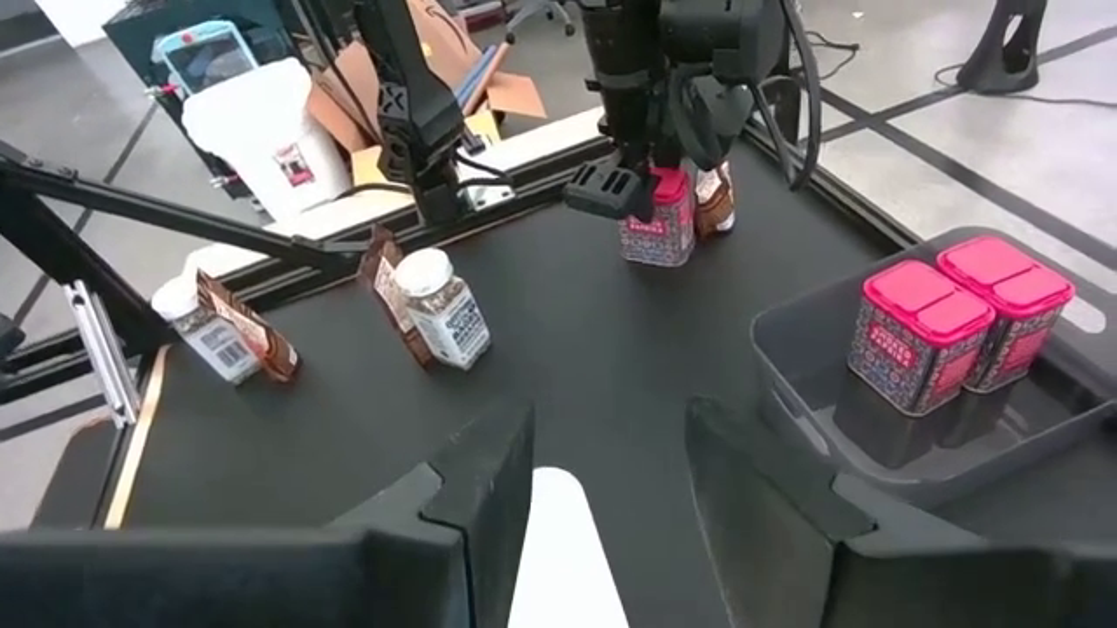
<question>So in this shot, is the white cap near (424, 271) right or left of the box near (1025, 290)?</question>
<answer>left</answer>
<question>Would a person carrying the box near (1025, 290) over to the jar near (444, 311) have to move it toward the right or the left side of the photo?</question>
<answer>left</answer>
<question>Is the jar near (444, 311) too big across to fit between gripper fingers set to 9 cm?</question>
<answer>no</answer>
